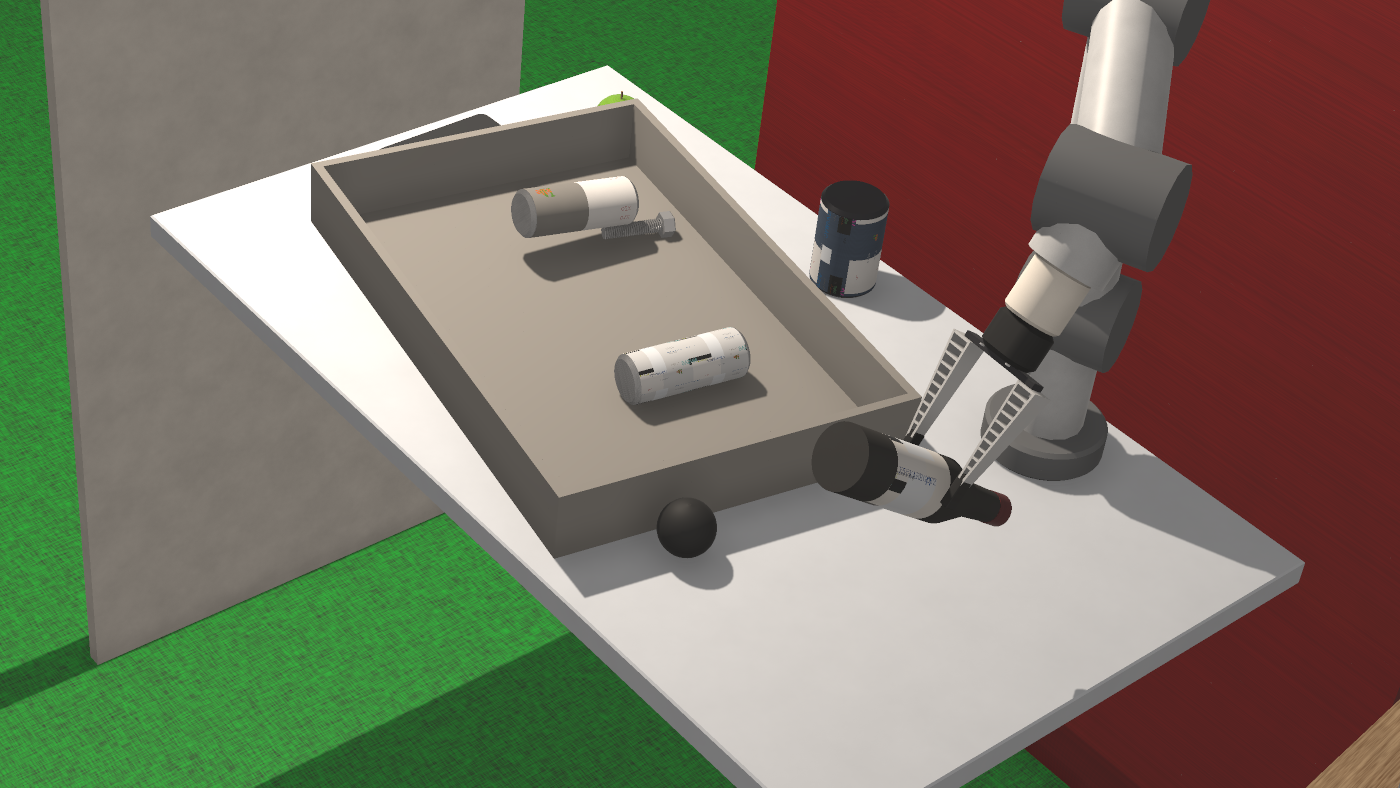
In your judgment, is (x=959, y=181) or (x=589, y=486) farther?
(x=959, y=181)

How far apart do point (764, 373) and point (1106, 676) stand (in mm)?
513

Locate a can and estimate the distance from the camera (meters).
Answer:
[849,238], 2.574 meters

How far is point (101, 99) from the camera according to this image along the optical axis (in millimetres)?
2728

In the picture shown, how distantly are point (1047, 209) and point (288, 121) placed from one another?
1239 millimetres

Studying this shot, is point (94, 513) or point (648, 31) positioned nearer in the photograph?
point (94, 513)

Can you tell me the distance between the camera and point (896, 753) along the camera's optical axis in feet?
6.854

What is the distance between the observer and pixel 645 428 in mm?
2407

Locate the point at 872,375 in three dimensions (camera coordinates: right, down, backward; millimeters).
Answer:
(174, -19, -2428)

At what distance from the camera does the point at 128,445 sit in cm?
304.2

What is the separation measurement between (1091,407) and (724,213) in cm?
46.1

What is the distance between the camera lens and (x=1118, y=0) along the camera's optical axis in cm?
207.2

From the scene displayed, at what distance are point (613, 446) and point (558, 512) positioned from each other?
7.25 inches

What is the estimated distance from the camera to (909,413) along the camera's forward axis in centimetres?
237.9

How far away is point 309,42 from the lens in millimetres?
2885

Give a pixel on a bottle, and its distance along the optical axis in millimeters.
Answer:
(898, 476), 2000 millimeters

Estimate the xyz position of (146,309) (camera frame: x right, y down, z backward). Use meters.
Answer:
(-0.676, -0.103, -2.941)

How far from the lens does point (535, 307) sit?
255.0 centimetres

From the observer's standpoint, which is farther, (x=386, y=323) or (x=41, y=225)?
(x=41, y=225)
